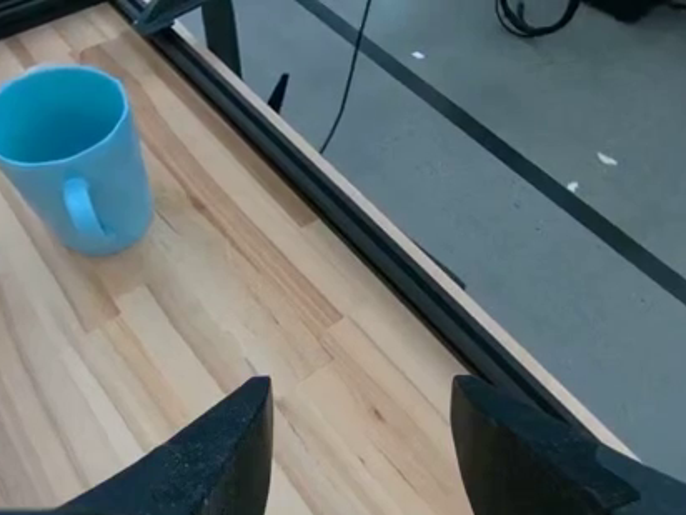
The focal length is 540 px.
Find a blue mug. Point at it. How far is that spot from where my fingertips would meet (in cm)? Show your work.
Where the fingertips would meet: at (374, 395), depth ≈ 10.9 cm
Blue mug: at (57, 134), depth ≈ 36.9 cm
Forward = object depth - fingertip depth = 36.9 - 10.9 = 26.0 cm
Right of the fingertips ≈ -19.2 cm
Down from the fingertips ≈ -13.4 cm
Straight-line distance = sqrt(forward^2 + right^2 + down^2) = sqrt(26.0^2 + (-19.2)^2 + (-13.4)^2) = 35.0 cm
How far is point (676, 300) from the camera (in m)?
1.416
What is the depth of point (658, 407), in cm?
126.3
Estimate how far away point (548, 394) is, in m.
0.323
